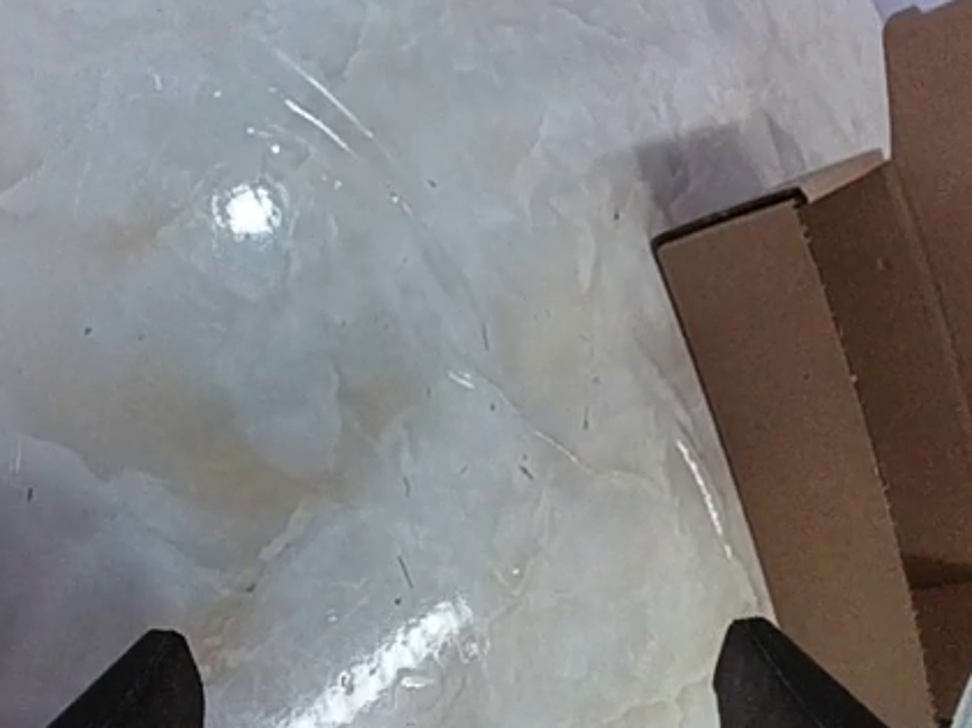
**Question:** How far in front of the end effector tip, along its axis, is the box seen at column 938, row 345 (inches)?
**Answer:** about 6.3 in

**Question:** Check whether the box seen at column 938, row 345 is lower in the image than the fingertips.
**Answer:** no

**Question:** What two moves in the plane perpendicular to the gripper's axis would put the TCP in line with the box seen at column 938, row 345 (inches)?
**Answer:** right by 7.2 in; down by 2.2 in

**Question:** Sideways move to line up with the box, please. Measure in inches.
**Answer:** right by 7.2 in

